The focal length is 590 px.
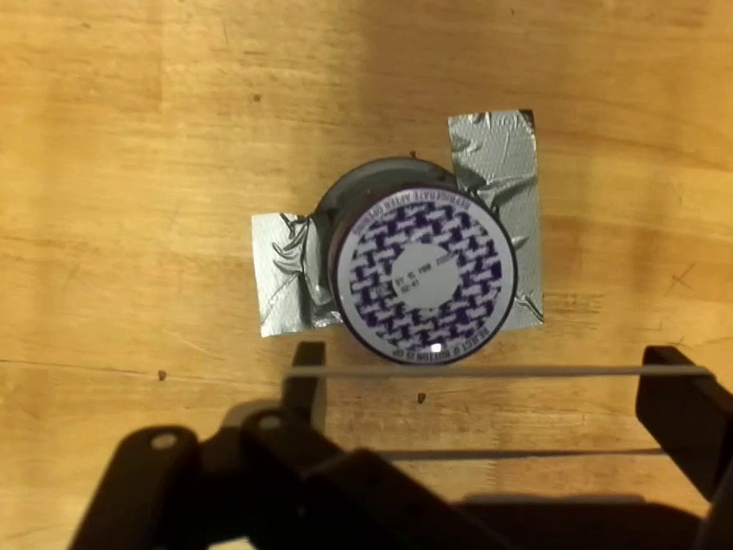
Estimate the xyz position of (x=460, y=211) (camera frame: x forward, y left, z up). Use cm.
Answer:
(20.5, -3.2, 2.2)

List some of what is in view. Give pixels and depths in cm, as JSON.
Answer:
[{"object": "pale elastic", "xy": [539, 371], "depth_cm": 35.0}]

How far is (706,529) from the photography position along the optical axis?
7.7 centimetres

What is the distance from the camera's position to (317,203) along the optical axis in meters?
0.338

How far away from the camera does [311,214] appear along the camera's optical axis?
0.337 metres

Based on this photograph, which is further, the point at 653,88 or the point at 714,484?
the point at 653,88

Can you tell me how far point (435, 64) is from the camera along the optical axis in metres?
0.331

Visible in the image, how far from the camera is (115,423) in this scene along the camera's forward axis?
13.68 inches

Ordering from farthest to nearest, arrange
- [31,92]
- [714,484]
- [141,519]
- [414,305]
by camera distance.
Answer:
[31,92] > [414,305] > [714,484] > [141,519]

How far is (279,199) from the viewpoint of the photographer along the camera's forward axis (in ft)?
1.106

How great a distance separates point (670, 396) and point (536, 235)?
0.680 ft

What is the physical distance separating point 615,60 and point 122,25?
273 millimetres

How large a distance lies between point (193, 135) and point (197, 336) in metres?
0.114

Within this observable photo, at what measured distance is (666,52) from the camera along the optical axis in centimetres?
33.3

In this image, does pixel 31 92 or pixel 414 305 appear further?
pixel 31 92

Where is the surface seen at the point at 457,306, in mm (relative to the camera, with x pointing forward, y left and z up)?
(210, -32, -11)

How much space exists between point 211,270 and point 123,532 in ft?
0.862

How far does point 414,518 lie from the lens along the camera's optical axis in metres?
0.082
